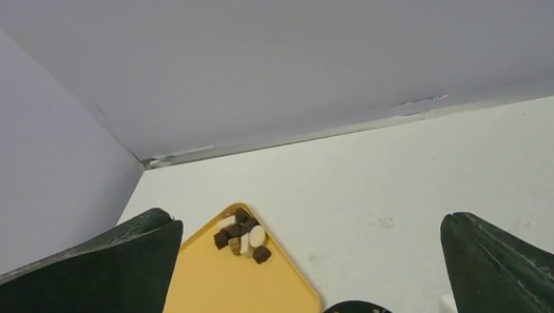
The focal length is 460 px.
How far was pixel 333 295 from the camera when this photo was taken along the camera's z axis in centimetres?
62.4

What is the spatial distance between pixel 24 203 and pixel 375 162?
64.5cm

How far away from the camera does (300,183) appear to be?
80.9 centimetres

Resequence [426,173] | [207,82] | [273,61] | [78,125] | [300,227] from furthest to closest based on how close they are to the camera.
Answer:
[78,125] → [207,82] → [273,61] → [300,227] → [426,173]

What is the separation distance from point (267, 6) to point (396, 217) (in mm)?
381

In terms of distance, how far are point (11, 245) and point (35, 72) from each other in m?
0.336

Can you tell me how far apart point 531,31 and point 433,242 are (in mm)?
347

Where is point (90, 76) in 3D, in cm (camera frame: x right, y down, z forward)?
(-37.0, -16.0, 94.9)

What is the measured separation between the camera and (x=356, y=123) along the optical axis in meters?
0.859

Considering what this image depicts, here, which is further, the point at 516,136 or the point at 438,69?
the point at 438,69

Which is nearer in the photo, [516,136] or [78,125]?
[516,136]

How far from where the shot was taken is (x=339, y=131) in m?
0.870

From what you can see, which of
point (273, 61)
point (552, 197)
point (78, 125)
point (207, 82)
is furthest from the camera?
point (78, 125)

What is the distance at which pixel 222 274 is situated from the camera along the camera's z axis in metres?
0.747

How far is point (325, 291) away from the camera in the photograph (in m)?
0.635

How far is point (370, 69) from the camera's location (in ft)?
2.529

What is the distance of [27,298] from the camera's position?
0.265 ft

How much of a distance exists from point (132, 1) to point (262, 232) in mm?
436

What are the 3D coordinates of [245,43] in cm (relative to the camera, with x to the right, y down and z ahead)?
(-5.2, -19.2, 79.2)

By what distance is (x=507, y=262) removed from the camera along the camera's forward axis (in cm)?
9.7

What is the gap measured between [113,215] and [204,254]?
34.9 cm

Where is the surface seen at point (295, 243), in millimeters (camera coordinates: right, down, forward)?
(31, 138, 720)

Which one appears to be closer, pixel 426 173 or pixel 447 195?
pixel 447 195
